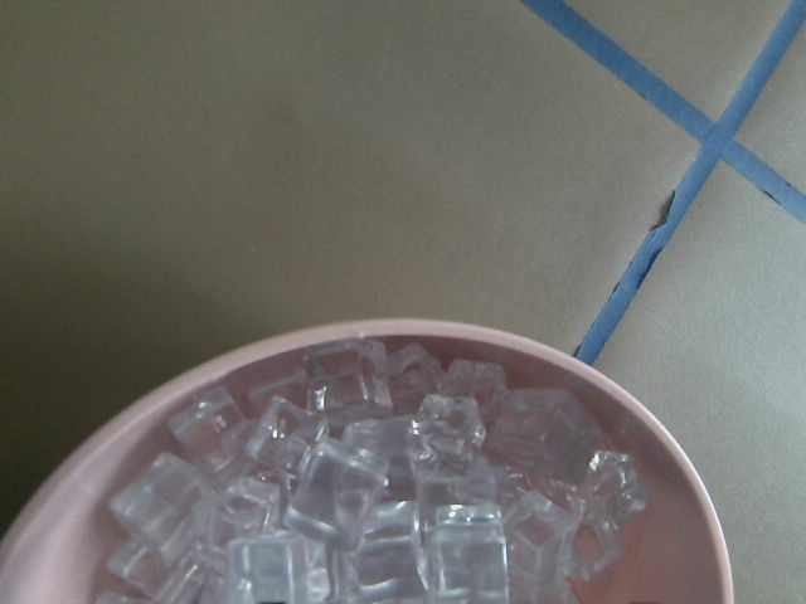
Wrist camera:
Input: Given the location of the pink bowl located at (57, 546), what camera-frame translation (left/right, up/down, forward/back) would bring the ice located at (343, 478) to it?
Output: Left: 7.7cm, down: 1.6cm and back: 0.9cm
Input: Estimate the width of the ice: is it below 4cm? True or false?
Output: True
